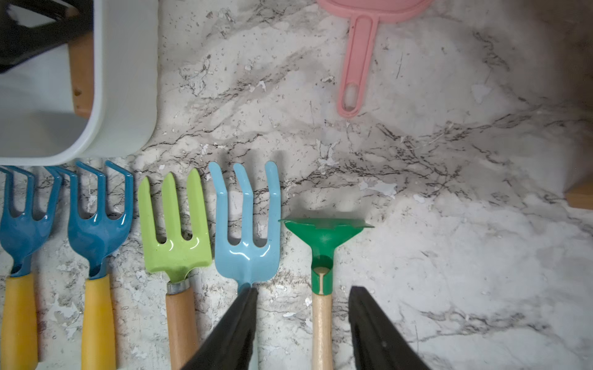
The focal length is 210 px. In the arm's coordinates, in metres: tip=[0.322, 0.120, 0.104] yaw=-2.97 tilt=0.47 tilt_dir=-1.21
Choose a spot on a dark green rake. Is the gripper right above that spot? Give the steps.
Dark green rake: pixel (323, 236)
Spot straight below the gripper: (308, 245)
Error right in the image ~ 0.014 m
Error up in the image ~ 0.008 m
Image right, in the arm's axes = (cos(yaw), sin(yaw)) = (cos(-2.97), sin(-2.97)) = (-0.985, -0.171)
Image up, in the arm's axes = (-sin(yaw), cos(yaw)) = (0.171, -0.985)
Move = error right * image right + error up * image up = 0.014 * (-0.985, -0.171) + 0.008 * (0.171, -0.985) = (-0.012, -0.010) m
New position = tip + move = (0.322, 0.120) + (-0.012, -0.010) = (0.310, 0.110) m
Length of the move = sqrt((-0.012)**2 + (-0.010)**2) = 0.016 m
Lined up (within 0.02 m)? 0.016 < 0.02, so yes
